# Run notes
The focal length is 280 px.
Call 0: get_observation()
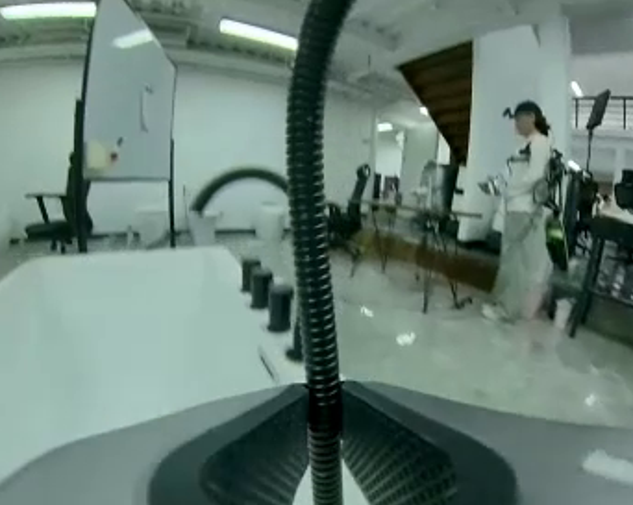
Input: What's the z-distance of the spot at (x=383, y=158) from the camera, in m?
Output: 5.05
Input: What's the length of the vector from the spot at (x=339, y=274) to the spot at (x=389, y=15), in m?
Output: 3.07
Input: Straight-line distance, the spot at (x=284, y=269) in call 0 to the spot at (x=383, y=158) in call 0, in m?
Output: 3.35
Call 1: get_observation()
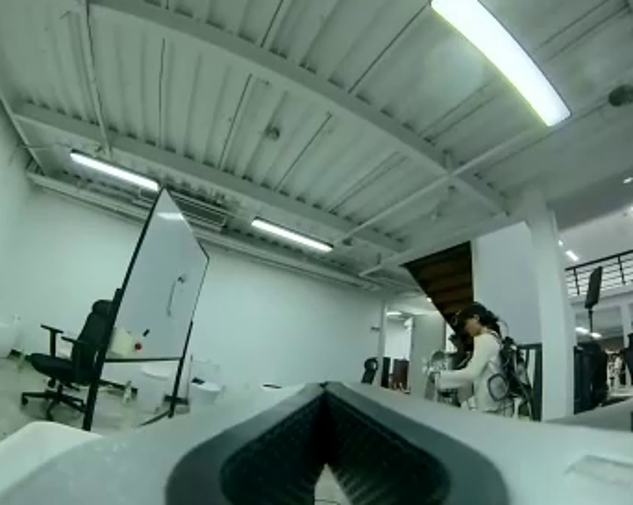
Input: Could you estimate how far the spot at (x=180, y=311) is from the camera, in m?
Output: 1.92
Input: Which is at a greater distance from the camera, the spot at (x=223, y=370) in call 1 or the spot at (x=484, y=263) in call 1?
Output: spot at (x=223, y=370) in call 1
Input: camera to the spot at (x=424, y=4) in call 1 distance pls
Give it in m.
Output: 1.27
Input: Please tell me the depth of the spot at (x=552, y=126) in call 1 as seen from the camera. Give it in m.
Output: 1.79
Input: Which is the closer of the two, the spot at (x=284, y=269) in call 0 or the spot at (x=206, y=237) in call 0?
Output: spot at (x=284, y=269) in call 0
